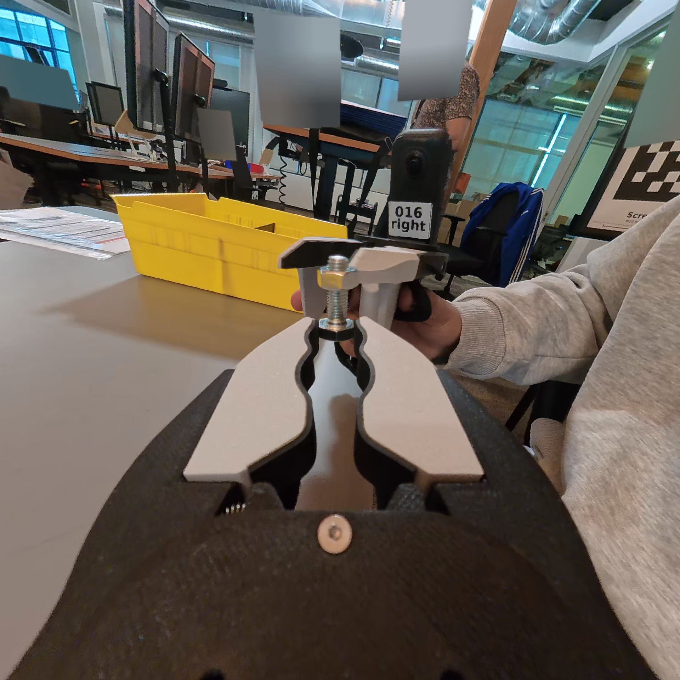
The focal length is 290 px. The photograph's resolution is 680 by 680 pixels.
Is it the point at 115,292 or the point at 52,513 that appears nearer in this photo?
the point at 52,513

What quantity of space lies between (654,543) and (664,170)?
2.657 ft

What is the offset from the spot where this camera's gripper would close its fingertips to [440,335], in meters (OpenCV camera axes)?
(0.100, 0.005, 0.135)

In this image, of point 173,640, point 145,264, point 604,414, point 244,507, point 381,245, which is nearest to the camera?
point 173,640

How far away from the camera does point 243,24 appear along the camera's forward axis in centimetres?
474.6

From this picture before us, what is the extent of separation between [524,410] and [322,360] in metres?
0.91

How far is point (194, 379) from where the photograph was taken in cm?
25.4

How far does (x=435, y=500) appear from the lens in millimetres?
62

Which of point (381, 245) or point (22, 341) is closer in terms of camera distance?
point (381, 245)

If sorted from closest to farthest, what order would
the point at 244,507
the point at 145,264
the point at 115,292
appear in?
the point at 244,507, the point at 115,292, the point at 145,264

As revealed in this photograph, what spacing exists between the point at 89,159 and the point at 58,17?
6.39 metres

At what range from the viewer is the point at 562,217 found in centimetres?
429.3

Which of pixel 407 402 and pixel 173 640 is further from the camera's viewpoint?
pixel 407 402

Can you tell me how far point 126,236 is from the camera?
38.1cm

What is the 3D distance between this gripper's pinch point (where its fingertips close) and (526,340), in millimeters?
268

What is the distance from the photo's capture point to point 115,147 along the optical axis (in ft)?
9.94

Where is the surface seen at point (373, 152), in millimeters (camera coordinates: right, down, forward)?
(176, -984, 1500)

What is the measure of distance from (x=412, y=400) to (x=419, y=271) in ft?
0.36

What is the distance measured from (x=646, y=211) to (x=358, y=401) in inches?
32.53

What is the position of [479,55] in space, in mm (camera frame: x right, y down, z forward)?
(1016, -2074, 2079)

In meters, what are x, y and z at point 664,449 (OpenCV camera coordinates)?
(0.239, 0.081, 0.210)

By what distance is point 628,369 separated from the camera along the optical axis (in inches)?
9.77

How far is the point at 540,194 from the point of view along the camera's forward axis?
1.96 metres

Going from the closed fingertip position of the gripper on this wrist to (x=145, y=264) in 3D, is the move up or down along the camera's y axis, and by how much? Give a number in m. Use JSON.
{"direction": "up", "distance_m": 0.098}

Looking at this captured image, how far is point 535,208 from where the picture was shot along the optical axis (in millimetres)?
1974

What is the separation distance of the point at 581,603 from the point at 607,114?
549.2 cm

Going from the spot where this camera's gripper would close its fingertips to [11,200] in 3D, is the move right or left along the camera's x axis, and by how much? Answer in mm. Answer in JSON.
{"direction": "left", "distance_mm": 2236}
